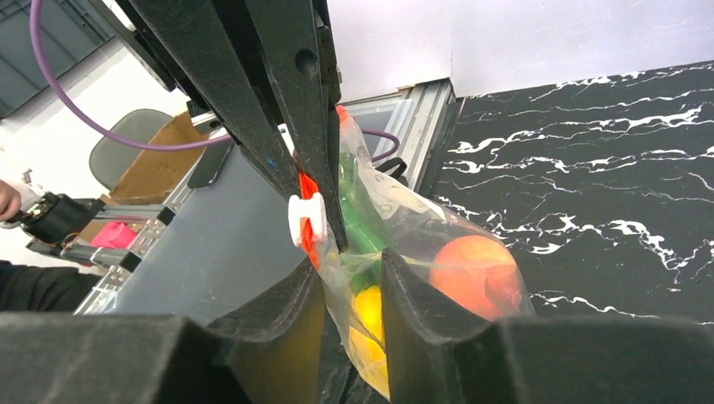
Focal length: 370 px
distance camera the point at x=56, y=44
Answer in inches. 72
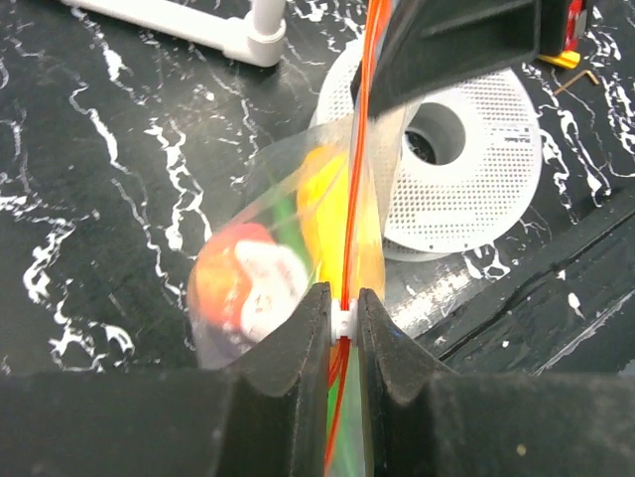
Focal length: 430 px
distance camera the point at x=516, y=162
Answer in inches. 14
